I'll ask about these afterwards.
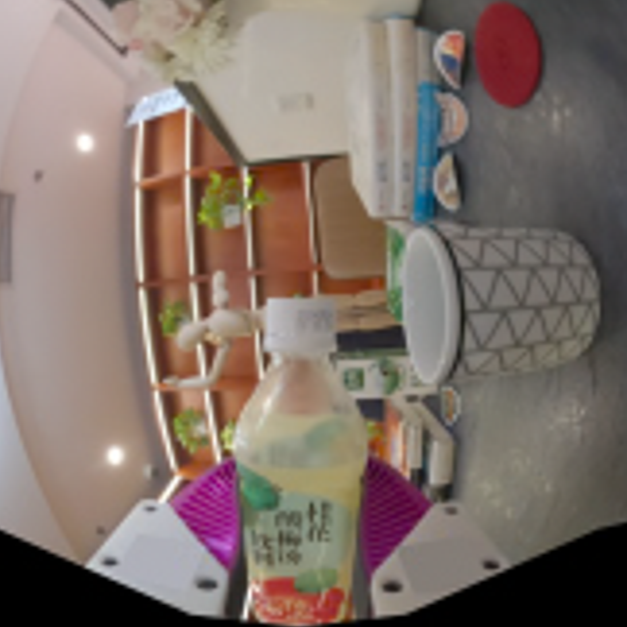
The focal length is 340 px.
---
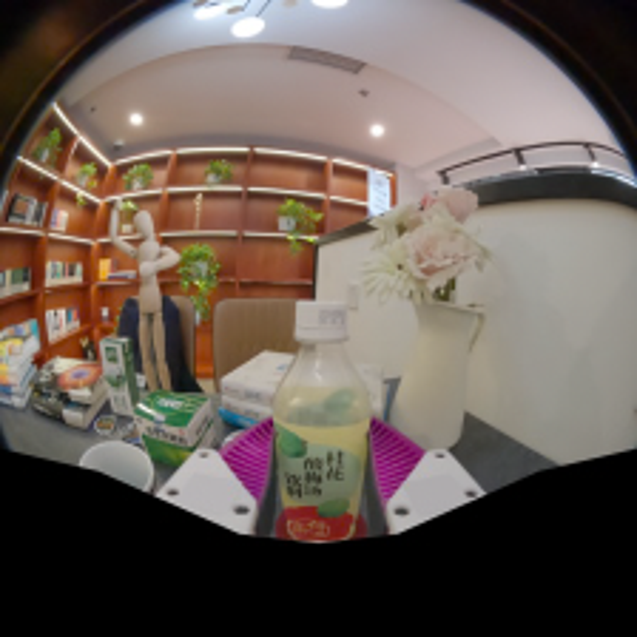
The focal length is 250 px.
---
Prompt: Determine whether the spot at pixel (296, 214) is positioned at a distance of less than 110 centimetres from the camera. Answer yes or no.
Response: no

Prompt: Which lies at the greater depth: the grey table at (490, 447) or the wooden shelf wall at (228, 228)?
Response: wooden shelf wall

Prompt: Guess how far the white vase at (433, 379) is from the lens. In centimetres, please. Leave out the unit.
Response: 28.7

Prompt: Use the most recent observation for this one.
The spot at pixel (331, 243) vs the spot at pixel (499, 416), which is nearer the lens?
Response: spot at pixel (499, 416)

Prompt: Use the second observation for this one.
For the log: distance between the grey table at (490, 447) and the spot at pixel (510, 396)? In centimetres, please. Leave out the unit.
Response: 9.4

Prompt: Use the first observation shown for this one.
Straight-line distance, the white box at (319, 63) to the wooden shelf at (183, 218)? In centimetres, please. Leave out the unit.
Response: 205.1

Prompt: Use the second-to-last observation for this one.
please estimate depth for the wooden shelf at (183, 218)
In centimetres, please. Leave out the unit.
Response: 239.7

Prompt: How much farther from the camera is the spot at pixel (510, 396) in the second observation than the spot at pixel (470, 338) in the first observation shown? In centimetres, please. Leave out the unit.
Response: 17.7

